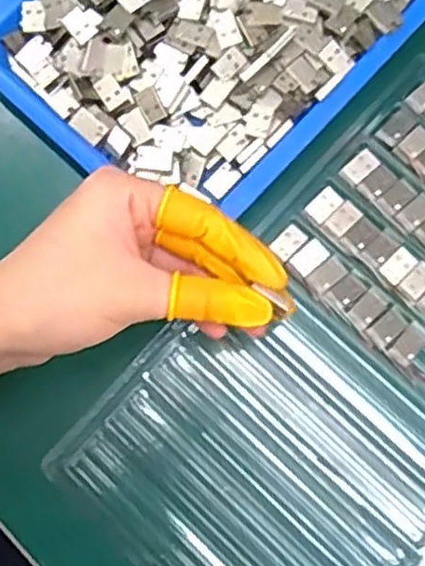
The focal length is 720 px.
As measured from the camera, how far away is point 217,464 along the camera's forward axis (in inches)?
14.35

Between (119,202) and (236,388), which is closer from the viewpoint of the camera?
(119,202)

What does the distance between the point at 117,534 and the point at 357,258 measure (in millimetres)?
179

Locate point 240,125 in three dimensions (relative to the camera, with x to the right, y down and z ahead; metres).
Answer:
(0.015, -0.084, 0.372)

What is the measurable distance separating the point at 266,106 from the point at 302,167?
3.9cm

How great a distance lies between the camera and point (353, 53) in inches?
14.48

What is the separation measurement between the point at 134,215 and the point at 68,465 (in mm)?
135

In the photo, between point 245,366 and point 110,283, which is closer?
point 110,283

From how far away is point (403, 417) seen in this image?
14.30 inches

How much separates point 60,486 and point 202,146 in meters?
0.183

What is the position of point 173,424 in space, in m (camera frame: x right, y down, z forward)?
(-0.019, 0.068, 0.362)

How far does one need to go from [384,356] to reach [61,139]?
0.642 feet

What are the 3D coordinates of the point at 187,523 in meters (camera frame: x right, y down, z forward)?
(-0.012, 0.115, 0.361)

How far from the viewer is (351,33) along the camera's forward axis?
14.43 inches

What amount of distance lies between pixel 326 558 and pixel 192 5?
11.15 inches

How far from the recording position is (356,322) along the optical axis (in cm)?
36.3

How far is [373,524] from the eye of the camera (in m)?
0.358

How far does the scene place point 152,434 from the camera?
0.361 meters

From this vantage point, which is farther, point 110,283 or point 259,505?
point 259,505

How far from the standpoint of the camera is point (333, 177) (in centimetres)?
37.5

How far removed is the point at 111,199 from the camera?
0.291 metres
